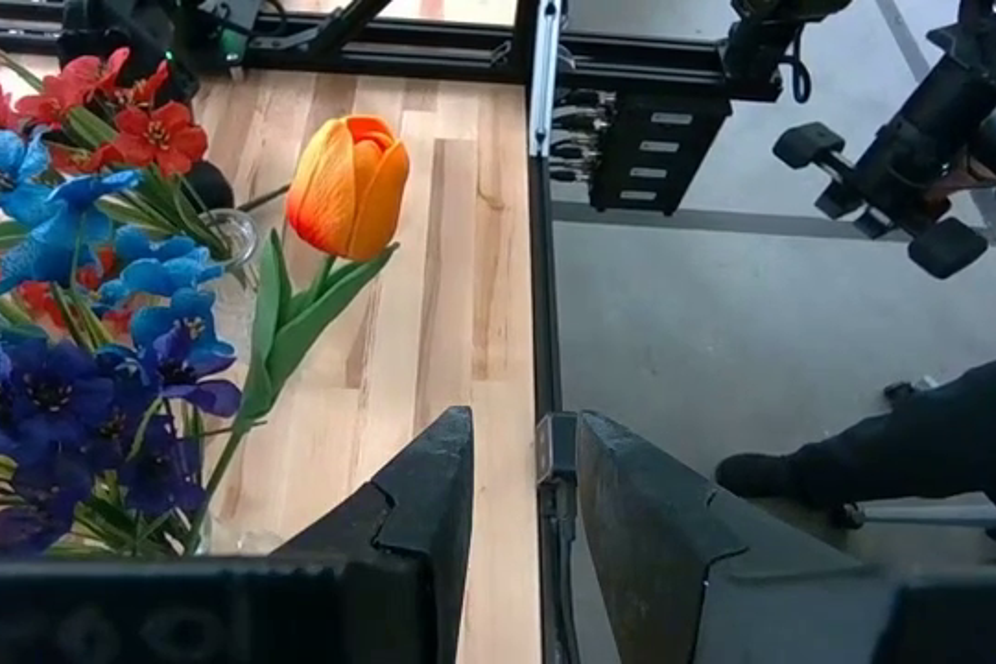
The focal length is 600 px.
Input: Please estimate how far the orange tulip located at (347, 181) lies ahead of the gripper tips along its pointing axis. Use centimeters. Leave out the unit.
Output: 8.0
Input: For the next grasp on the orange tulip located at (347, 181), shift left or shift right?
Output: left
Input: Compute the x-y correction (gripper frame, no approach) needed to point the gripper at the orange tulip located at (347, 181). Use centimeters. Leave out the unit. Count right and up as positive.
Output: [-4.8, 3.9]
